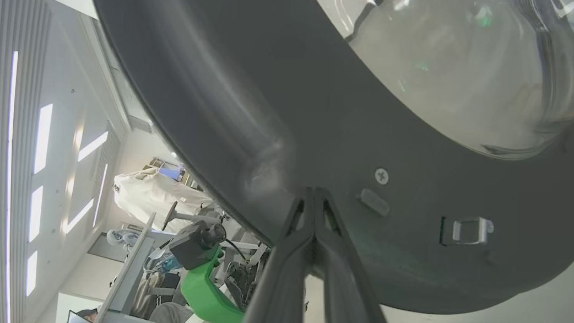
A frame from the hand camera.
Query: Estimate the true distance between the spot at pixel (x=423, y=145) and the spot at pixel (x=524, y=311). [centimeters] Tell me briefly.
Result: About 49.3 centimetres apart.
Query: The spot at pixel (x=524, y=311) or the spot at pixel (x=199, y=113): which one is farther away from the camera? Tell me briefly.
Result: The spot at pixel (x=524, y=311) is the more distant one.
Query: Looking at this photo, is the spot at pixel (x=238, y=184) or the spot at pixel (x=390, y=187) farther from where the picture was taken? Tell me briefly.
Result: The spot at pixel (x=390, y=187) is further away.
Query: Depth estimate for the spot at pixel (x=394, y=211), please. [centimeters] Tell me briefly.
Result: The spot at pixel (x=394, y=211) sits about 14.1 centimetres away.
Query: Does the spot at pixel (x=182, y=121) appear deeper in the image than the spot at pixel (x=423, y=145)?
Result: No
